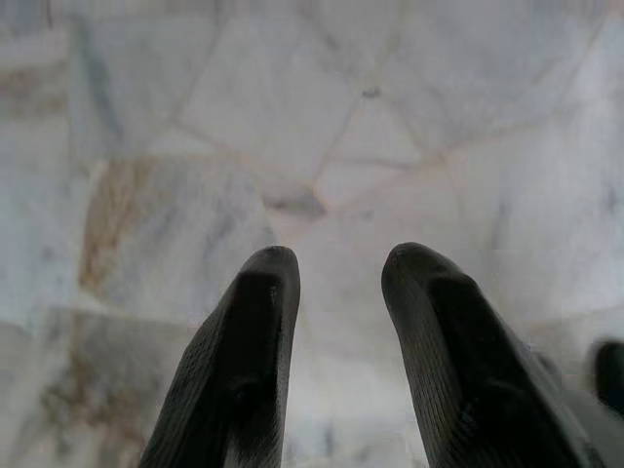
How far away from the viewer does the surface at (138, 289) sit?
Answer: 0.819 m
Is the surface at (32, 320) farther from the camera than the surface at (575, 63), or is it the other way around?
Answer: the surface at (32, 320)
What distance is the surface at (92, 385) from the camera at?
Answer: 0.835 m
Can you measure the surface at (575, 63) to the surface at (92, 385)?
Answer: 1.110 m
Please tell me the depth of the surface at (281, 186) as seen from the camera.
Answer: 0.754 m
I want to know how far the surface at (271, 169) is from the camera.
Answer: 0.766 m
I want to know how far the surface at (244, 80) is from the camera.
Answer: 0.817 m
